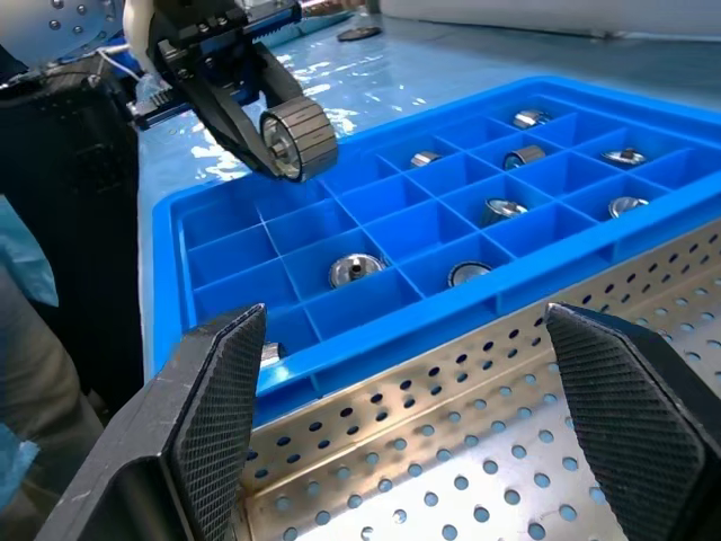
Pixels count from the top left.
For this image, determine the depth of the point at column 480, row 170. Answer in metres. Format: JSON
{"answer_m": 0.339}
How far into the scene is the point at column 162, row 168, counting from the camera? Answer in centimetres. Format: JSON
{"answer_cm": 57.7}
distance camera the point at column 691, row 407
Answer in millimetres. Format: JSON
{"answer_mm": 62}
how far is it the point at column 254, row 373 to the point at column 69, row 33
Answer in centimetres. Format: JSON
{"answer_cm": 28.5}
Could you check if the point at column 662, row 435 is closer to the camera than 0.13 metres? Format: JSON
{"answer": true}
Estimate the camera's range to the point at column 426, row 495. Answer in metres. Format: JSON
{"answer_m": 0.187}
